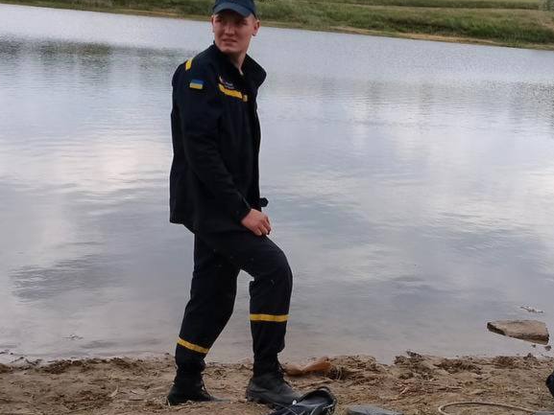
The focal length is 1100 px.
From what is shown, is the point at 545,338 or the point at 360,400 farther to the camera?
the point at 545,338

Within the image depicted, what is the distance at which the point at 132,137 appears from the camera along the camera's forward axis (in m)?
16.6

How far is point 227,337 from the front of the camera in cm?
844

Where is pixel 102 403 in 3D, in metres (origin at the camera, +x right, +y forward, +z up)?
(-1.02, 6.38, -1.15)

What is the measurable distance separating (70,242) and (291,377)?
3934 millimetres

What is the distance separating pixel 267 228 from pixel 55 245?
4.76 meters

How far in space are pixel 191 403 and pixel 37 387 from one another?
40.7 inches

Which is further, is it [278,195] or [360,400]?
[278,195]

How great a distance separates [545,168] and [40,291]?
10139 mm

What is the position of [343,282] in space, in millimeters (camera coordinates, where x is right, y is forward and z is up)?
(600, 9904, -678)

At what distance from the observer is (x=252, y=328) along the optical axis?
6.23 m

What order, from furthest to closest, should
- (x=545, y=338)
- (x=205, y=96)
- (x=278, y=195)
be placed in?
(x=278, y=195) > (x=545, y=338) > (x=205, y=96)

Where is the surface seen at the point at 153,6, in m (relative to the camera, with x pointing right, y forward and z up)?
(-6.04, 55.19, 9.84)

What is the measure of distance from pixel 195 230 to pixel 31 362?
1.92 m

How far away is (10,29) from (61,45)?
5.55 m

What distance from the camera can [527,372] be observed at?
24.6 feet

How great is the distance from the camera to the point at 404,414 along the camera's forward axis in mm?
6088

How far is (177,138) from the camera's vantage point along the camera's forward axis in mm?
6356

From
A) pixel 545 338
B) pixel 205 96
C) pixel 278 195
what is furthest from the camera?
pixel 278 195

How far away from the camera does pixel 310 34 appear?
4864cm

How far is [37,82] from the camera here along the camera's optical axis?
2275 centimetres

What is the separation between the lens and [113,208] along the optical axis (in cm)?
1206
